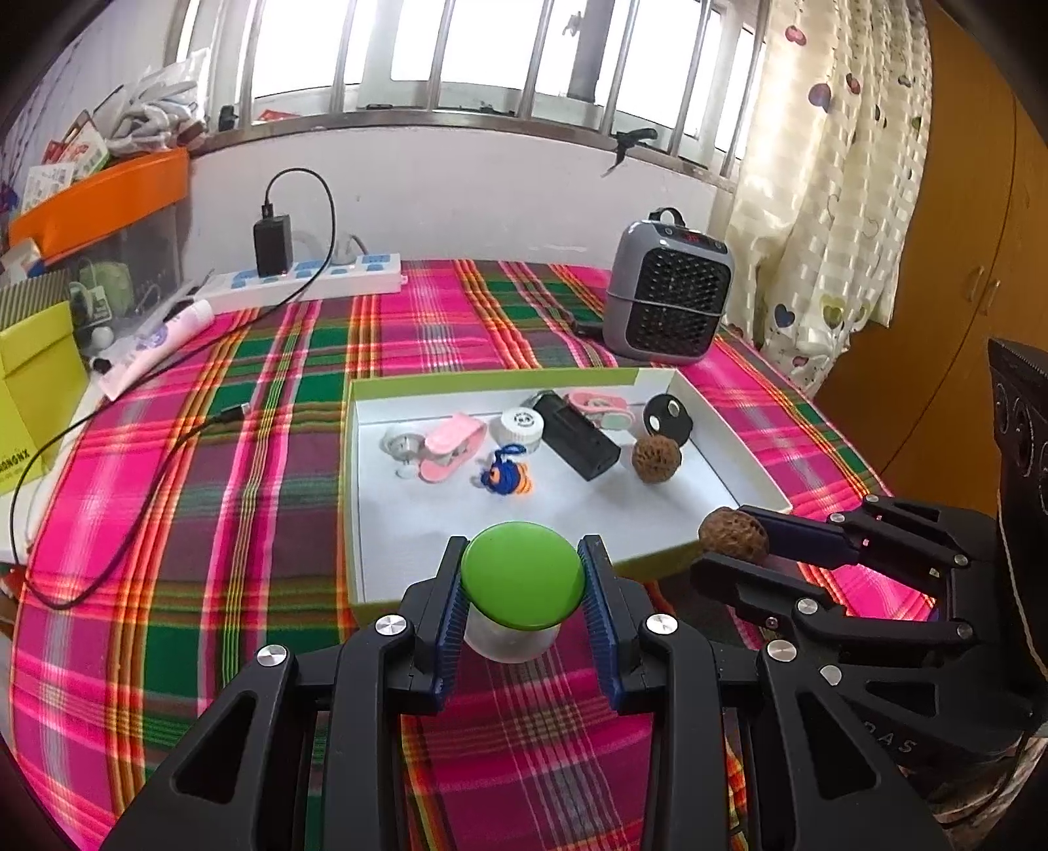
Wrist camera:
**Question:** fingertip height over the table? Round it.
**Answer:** 6 cm.

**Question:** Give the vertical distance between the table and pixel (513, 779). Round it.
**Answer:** 0 cm.

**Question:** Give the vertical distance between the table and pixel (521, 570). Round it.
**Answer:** 8 cm.

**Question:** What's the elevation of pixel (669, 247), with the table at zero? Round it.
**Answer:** 12 cm.

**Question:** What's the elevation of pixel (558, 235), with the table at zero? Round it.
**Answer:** 3 cm.

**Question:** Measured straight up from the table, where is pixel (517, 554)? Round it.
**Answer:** 8 cm.

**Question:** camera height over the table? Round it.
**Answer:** 17 cm.

